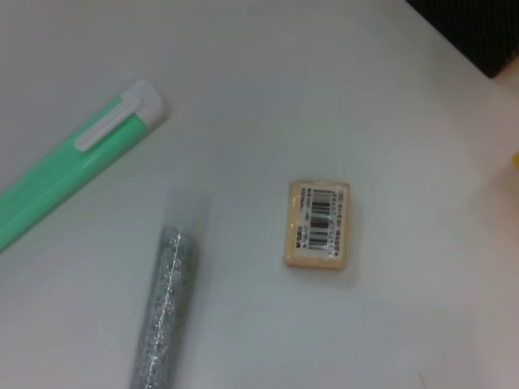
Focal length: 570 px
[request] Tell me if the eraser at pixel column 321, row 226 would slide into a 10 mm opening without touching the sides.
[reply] No.
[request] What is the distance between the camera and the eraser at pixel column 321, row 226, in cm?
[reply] ~20.8 cm.
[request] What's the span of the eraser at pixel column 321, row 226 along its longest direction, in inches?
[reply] ~1.3 in.
